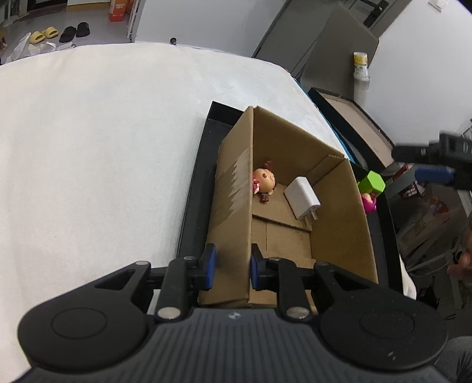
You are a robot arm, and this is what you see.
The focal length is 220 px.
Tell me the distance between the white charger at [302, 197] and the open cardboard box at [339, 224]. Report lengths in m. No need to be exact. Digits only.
0.06
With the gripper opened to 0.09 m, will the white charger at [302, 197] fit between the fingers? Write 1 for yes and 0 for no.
1
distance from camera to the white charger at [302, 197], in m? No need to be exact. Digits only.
0.28
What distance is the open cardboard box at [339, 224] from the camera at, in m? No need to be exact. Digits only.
0.24
